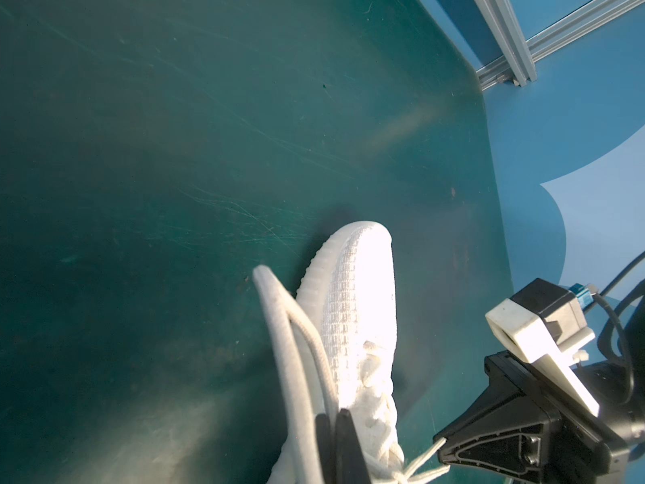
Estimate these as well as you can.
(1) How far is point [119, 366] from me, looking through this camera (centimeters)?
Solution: 11.2 cm.
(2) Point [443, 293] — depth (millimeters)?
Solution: 327 mm.
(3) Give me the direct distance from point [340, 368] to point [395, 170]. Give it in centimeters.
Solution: 20.4 cm.
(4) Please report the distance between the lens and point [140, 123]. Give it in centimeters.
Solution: 13.3 cm.
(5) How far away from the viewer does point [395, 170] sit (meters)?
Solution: 0.287 m.
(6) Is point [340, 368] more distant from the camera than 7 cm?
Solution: Yes.
